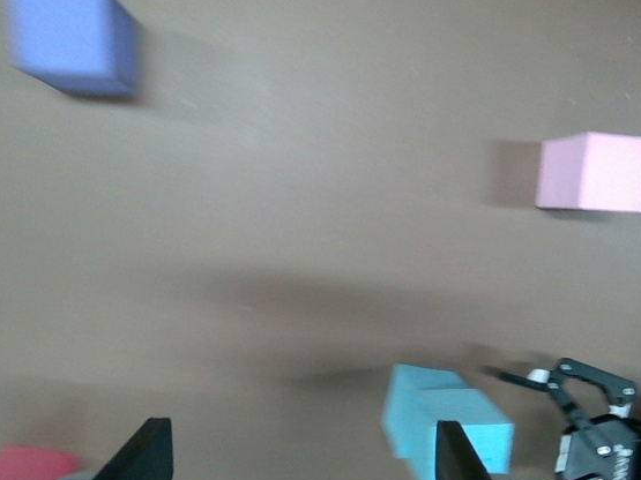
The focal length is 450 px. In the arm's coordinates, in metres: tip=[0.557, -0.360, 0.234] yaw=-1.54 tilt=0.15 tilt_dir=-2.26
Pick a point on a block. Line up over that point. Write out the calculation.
Block: at (593, 170)
Going straight down, the gripper lands at: (291, 280)
Gap right in the image ≈ 0.240 m
Gap up in the image ≈ 0.093 m
Image right, in the arm's axes = (cos(yaw), sin(yaw)) = (cos(-1.54), sin(-1.54)) = (0.031, -1.000)
Image up, in the arm's axes = (-sin(yaw), cos(yaw)) = (1.000, 0.031)
Move = gap right × image right + gap up × image up = 0.240 × (0.031, -1.000) + 0.093 × (1.000, 0.031) = (0.100, -0.237) m
New position = tip + move = (0.557, -0.360) + (0.100, -0.237) = (0.657, -0.597) m
Distance to move = √(0.100² + (-0.237)²) = 0.257 m
Lined up to begin with (within 0.02 m)? 0.257 ≥ 0.02, so no
